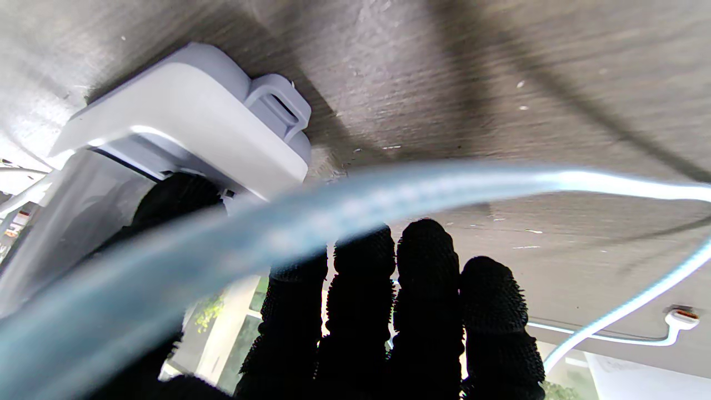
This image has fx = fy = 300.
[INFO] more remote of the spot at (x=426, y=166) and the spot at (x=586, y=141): spot at (x=426, y=166)
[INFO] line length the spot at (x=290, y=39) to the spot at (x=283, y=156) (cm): 3.0
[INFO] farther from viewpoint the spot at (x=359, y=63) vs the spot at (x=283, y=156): spot at (x=283, y=156)
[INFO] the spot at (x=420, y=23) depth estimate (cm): 5.3
